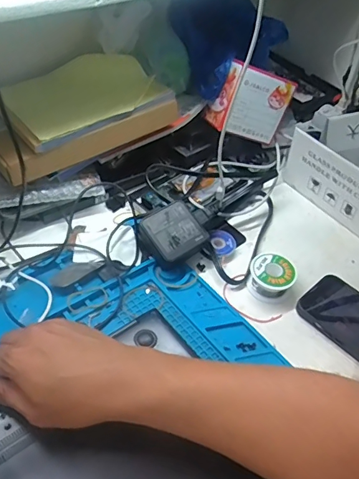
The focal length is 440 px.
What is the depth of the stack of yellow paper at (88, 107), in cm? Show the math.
Edge pixels: (12, 123), (146, 72)
True span ≈ 18.8 cm
Span in the image = √((146 - 12)² + (123 - 72)²) = 143 px
Distance = focal length × true span / span in the image = 440 × 18.8 / 143 = 57.8 cm
